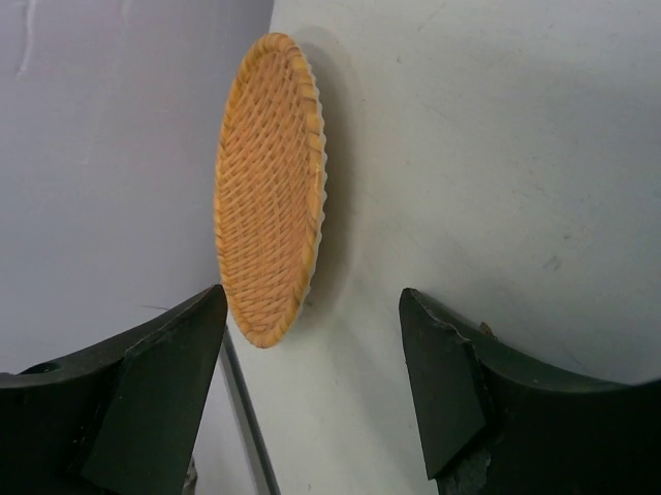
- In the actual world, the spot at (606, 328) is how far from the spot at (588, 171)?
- 3.5 centimeters
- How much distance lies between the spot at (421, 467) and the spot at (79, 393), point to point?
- 11.8 centimeters
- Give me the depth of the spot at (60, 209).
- 32.7 centimeters
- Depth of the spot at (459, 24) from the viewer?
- 12.3 centimeters
